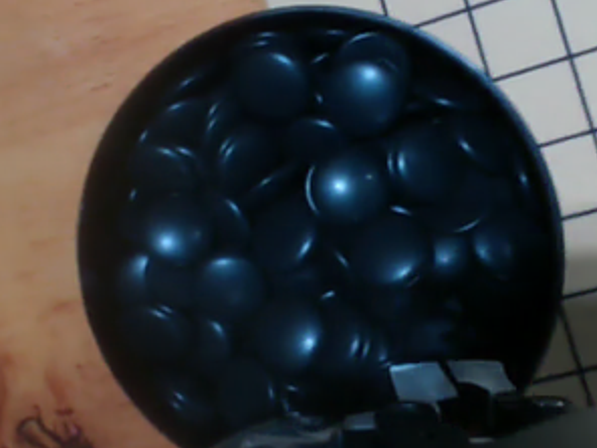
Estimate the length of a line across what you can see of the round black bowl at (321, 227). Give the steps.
Real size ≈ 12.6 cm
Opposite edges: (78, 259), (546, 169)
Apparent size = √((546 - 78)² + (259 - 169)²) = 477 px
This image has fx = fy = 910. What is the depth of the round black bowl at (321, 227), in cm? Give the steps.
Distance = focal length × real size / apparent size = 910 × 12.6 / 477 = 24.0 cm
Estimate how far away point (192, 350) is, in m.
0.26
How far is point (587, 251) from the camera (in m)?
0.27
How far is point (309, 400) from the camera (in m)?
0.25
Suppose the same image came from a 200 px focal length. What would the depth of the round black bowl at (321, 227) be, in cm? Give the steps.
Distance = focal length × real size / apparent size = 200 × 12.6 / 477 = 5.3 cm
